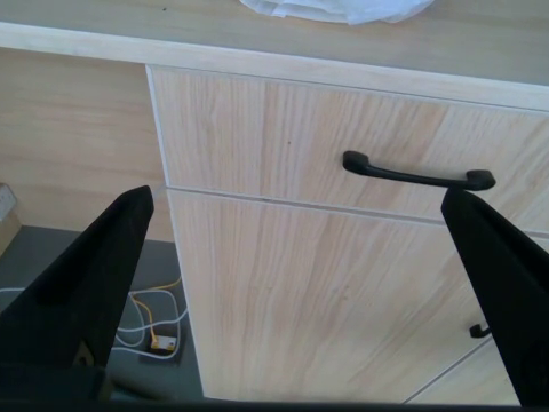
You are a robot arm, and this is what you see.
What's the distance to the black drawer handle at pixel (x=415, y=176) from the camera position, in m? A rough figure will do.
~0.33 m
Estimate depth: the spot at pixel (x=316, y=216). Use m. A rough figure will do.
~0.40 m
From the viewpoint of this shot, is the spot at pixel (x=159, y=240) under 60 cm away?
Nope
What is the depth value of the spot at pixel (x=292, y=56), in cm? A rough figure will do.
~27 cm
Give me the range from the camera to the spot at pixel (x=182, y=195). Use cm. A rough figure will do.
~40 cm
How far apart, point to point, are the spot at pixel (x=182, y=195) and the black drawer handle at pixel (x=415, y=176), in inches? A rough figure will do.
~9 in
